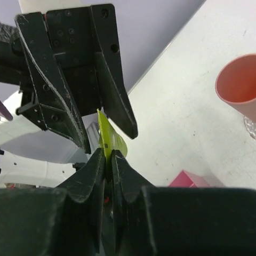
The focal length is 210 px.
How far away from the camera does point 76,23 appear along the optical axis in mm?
185

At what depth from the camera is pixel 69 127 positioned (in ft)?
0.57

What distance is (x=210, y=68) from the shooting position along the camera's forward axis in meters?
0.55

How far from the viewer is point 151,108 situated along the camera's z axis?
653 mm

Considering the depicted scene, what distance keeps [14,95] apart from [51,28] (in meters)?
0.20

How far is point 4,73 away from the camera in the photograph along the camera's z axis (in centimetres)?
25.0

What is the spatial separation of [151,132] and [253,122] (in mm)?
259

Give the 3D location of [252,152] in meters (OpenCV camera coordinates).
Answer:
(0.239, 0.047, 0.420)

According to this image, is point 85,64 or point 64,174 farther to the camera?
point 64,174

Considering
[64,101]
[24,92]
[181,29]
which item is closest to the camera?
[64,101]

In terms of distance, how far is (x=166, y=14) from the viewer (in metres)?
0.67

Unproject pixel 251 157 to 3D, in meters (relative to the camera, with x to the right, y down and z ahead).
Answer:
(0.236, 0.056, 0.419)

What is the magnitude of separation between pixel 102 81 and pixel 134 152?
46.6 cm

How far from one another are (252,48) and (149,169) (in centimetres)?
37.7

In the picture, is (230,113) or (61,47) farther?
(230,113)

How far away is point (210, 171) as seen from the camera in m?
0.46

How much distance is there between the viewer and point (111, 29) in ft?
0.60
